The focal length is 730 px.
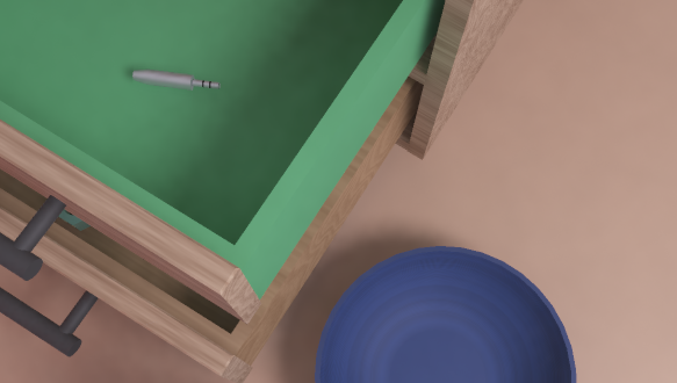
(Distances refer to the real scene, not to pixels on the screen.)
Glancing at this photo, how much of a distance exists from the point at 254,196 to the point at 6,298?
15.5 centimetres

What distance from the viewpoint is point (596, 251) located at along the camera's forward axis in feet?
1.561

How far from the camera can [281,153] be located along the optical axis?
0.374 metres

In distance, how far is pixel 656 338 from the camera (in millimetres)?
458

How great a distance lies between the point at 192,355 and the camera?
14.17 inches

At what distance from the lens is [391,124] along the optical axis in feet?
1.411

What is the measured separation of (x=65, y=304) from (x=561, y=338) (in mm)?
304

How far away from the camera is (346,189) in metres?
0.410

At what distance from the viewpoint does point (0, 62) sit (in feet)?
1.276

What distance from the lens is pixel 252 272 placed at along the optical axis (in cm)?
30.7

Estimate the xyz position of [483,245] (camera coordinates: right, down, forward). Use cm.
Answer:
(9.5, 3.5, 47.7)

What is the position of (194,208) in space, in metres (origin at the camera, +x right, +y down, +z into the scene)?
(-0.071, 0.008, 0.365)

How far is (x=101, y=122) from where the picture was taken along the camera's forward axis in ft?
1.243

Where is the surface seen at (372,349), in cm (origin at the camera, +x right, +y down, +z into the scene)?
(2.1, 9.8, 45.0)
